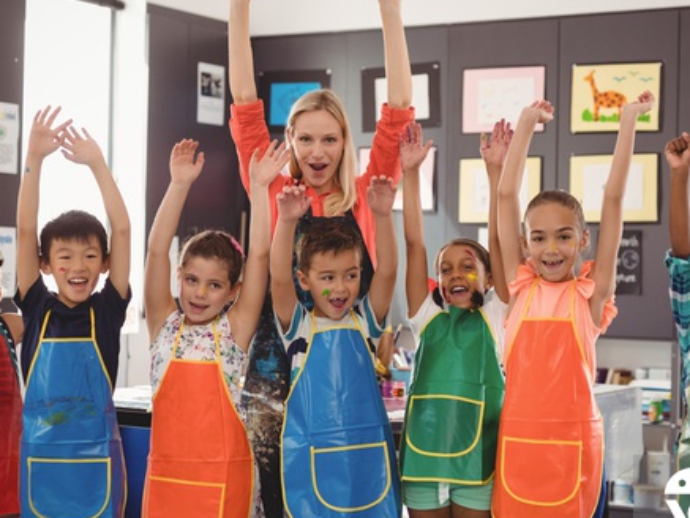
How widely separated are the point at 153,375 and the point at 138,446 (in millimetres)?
2728

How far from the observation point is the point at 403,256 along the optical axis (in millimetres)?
6245

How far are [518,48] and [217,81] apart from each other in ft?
5.31

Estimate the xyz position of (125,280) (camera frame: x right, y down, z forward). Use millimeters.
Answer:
(-522, 51, 3077)

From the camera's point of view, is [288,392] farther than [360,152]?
No

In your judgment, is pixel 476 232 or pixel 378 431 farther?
pixel 476 232

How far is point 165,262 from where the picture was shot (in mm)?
2963

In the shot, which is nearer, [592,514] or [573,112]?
[592,514]

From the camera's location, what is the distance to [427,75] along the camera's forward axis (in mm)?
6345

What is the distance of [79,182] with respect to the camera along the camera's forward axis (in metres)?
6.43

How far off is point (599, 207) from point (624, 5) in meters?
0.94

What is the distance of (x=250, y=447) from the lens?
115 inches

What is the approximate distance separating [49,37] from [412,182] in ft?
12.3

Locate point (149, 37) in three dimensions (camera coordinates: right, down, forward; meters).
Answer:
(-0.96, -1.09, 6.38)

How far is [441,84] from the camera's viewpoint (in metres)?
6.32

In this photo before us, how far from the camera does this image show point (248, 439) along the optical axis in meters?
2.91

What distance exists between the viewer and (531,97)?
6091mm

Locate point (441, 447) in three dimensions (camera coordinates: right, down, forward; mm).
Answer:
(215, 420, 2859)

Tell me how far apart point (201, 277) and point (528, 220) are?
0.76 meters

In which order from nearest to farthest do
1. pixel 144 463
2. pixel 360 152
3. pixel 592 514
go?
pixel 592 514, pixel 144 463, pixel 360 152

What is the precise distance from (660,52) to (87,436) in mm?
3733

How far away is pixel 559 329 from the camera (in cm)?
285

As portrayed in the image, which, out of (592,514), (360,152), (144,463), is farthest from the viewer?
(360,152)
